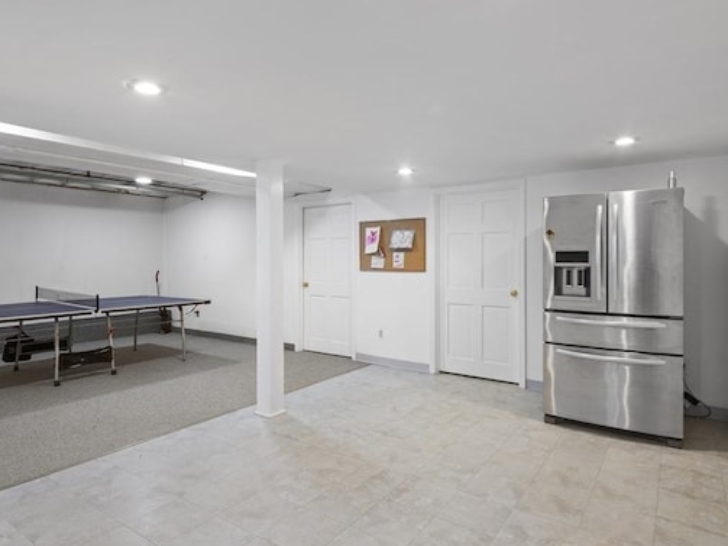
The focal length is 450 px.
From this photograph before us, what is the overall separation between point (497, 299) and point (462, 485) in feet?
8.57

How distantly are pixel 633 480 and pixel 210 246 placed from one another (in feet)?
22.4

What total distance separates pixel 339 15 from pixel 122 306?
5.17 m

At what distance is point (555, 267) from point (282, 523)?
2773 mm

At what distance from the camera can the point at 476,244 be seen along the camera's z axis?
5.11 meters

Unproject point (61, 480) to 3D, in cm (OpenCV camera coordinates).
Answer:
(-188, 129, 283)

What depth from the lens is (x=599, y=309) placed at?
3500mm

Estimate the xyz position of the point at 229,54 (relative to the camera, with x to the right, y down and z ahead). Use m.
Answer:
(-0.58, -0.95, 1.94)

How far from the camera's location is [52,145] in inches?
140

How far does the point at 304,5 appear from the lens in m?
1.54

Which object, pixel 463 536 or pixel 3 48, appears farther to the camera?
pixel 463 536

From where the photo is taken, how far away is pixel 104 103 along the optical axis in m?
2.55

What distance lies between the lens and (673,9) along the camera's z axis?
156 cm

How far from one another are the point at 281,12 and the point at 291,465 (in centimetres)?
262

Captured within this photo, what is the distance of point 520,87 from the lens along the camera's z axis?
230 centimetres

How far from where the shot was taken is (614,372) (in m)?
3.43

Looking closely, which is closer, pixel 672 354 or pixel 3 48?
pixel 3 48

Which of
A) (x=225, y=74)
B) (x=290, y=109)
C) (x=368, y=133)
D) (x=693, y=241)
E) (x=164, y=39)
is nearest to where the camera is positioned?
(x=164, y=39)

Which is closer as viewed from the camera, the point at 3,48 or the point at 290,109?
the point at 3,48

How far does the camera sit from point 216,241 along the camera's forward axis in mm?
7699

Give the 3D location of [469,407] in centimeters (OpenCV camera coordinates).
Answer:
(97, 124, 414)

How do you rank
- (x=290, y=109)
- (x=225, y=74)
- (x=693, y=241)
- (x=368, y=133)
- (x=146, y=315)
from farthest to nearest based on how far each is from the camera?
1. (x=146, y=315)
2. (x=693, y=241)
3. (x=368, y=133)
4. (x=290, y=109)
5. (x=225, y=74)

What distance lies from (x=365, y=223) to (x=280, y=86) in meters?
3.69
